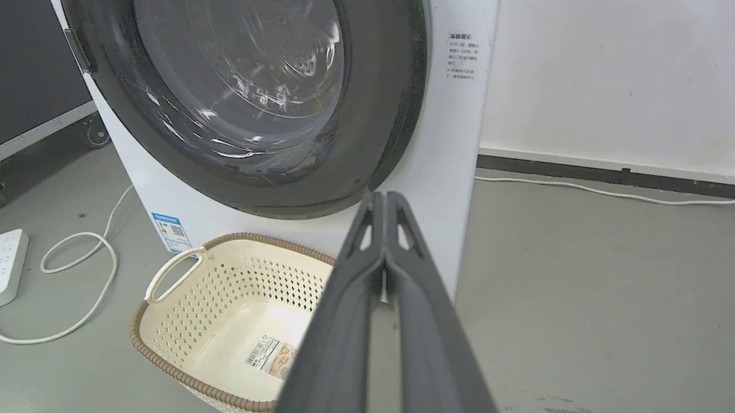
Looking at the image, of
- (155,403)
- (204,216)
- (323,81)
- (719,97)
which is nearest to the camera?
(323,81)

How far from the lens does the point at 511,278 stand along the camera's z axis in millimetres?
730

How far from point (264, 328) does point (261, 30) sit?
49.9cm

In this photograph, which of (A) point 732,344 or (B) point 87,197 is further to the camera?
(B) point 87,197

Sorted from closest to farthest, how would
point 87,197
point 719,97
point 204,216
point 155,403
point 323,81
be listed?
1. point 323,81
2. point 155,403
3. point 204,216
4. point 719,97
5. point 87,197

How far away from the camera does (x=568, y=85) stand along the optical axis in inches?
32.36

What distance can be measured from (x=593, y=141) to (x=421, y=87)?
0.758 m

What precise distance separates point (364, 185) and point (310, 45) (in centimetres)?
19.1

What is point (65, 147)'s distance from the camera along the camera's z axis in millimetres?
1307

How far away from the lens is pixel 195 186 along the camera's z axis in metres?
0.560

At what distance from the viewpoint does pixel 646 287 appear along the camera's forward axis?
0.689 meters

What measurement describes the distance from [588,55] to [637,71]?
0.115 metres

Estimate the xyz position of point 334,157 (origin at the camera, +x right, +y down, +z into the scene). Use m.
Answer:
(-0.042, -0.062, 0.444)

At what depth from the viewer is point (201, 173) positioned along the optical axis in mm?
540

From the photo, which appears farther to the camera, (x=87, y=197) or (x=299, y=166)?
(x=87, y=197)

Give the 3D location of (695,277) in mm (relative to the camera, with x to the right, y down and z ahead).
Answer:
(663, 146, 694)

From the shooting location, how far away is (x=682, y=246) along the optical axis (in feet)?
2.492

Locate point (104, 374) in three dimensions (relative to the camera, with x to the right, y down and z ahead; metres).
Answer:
(-0.443, 0.284, 0.613)

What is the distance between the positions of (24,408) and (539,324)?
0.873 metres

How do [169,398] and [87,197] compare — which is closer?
[169,398]

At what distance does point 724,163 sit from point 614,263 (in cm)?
44.0

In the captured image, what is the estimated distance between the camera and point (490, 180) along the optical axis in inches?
38.99

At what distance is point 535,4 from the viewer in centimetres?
74.0
